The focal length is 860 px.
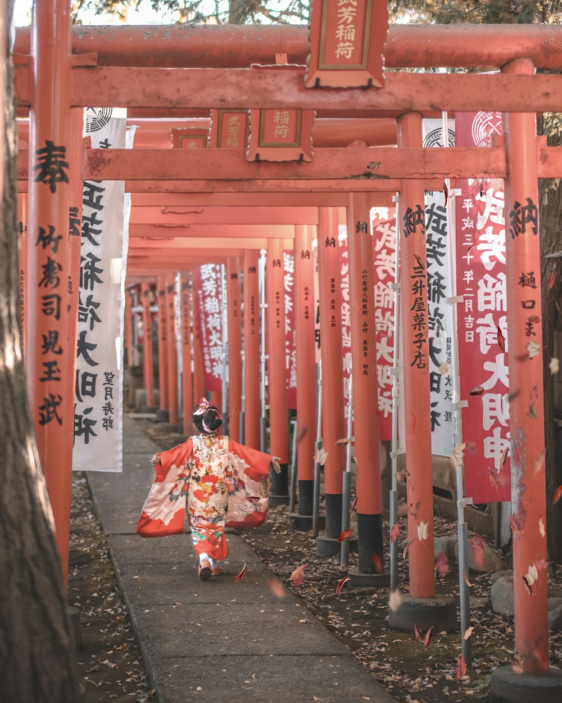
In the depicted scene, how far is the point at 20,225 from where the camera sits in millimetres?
7414

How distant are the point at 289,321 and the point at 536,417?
7.86 m

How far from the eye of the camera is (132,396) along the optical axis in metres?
30.8

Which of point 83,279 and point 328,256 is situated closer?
point 83,279

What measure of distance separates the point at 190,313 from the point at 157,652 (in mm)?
15076

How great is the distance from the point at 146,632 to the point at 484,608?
270 centimetres

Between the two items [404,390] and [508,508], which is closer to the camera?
[404,390]

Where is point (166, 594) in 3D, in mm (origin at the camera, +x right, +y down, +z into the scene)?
(-952, 2018, 7145)

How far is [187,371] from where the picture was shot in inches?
813

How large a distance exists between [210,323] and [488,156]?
39.0 ft

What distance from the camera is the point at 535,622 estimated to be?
16.3 ft

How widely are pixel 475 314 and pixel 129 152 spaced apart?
2695mm

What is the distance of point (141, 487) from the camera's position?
13297 millimetres

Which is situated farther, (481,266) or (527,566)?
(481,266)

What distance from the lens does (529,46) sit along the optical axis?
5.28 m

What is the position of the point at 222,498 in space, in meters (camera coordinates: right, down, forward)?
(-0.56, 1.39, 8.15)

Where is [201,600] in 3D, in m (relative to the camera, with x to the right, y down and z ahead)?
(-0.64, 2.02, 6.94)

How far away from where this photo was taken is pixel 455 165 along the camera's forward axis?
546 centimetres

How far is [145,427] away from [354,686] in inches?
750

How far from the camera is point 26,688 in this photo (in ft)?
10.5

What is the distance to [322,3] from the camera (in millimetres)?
4551

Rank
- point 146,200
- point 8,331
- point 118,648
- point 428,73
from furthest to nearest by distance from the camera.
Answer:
1. point 146,200
2. point 118,648
3. point 428,73
4. point 8,331

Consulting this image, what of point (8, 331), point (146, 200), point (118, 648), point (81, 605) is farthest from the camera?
point (146, 200)
